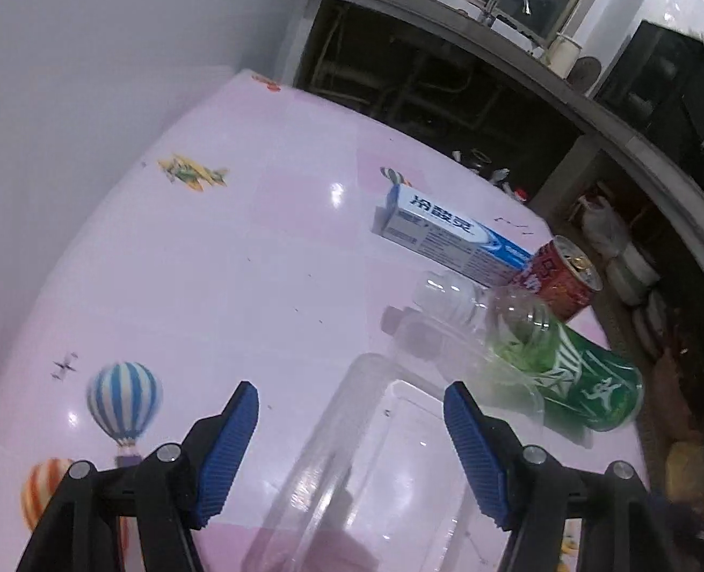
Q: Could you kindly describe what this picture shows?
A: A gripper's two open fingers reach over a pale pink table decorated with hot-air balloons and planes, where a clear plastic container, a bottle with a green label, a red can and a blue and white box are placed.
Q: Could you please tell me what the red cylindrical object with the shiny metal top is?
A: It is a red drink can.
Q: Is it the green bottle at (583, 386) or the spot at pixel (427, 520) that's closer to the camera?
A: spot at pixel (427, 520)
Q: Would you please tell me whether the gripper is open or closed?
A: The gripper is open.
